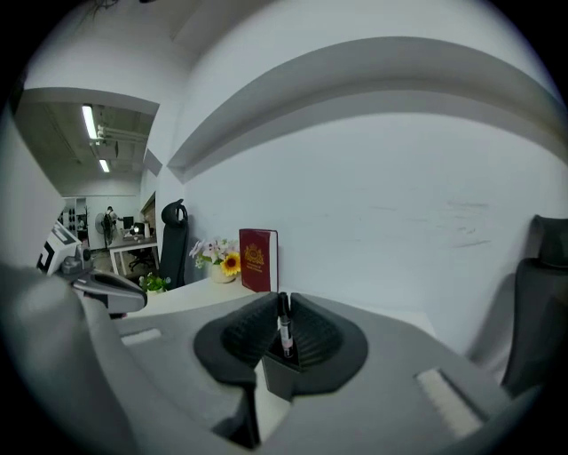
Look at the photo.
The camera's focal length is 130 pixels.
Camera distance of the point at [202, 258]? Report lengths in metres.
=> 0.48 m.
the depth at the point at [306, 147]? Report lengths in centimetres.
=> 40 cm.
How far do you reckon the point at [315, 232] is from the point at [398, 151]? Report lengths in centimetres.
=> 33 cm.
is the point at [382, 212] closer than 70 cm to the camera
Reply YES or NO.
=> YES.
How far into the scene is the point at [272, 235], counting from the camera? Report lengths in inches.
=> 16 in.
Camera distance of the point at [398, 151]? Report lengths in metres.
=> 0.26 m.
